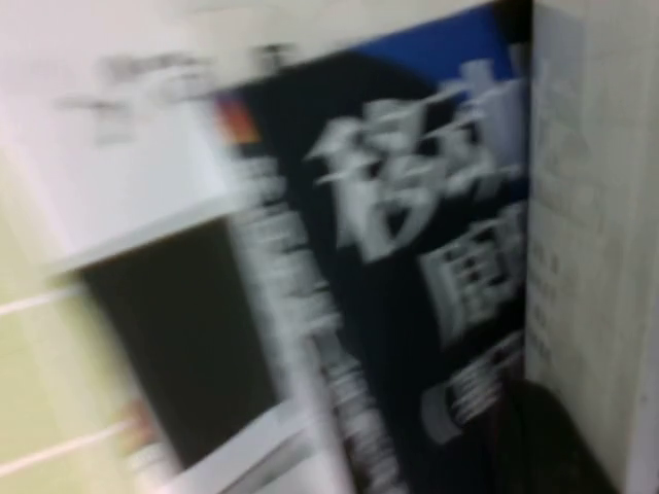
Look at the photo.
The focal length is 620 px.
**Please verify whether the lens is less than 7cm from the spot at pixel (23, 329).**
No

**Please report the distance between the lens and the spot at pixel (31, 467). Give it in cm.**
18.0cm

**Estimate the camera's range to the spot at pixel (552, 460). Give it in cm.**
8.4cm

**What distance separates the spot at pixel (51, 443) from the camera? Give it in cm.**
18.2cm

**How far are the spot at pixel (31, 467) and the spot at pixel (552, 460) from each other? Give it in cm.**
15.3cm

